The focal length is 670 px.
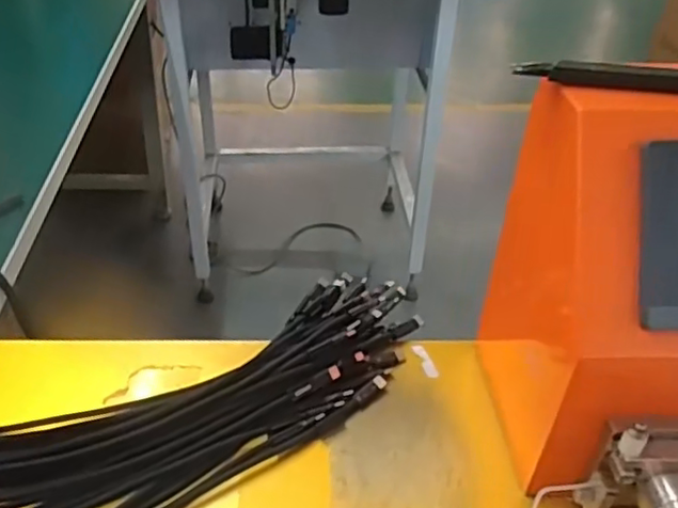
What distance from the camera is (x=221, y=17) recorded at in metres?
1.447

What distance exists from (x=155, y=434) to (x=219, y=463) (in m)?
0.039

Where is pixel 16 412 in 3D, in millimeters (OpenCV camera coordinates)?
(-198, 97, 403)

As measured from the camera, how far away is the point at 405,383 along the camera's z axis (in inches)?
17.00

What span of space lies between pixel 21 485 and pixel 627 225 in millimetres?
328

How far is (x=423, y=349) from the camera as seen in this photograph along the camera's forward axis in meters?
0.459

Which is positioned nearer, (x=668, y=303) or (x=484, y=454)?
(x=668, y=303)

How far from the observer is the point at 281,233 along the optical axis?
6.153 ft

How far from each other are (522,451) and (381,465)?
0.083m

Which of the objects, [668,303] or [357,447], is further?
[357,447]

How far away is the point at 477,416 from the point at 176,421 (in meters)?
0.180

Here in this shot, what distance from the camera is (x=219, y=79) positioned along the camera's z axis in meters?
2.757

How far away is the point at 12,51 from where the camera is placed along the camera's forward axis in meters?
1.468

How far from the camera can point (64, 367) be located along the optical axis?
1.397 ft

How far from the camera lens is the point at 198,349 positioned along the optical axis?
17.84 inches

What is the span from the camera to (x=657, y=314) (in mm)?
308

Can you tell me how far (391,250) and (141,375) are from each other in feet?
4.133

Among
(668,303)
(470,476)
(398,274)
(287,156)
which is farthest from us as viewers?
(287,156)

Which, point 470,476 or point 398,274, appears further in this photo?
point 398,274

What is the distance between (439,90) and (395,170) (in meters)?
0.463

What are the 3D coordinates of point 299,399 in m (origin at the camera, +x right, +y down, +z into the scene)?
(-0.024, 0.087, 0.403)

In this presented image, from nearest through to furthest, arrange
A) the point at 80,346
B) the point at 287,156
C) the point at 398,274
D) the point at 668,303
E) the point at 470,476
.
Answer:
the point at 668,303
the point at 470,476
the point at 80,346
the point at 398,274
the point at 287,156

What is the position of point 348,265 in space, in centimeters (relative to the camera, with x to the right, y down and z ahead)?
(2.2, 2.9, 171.2)
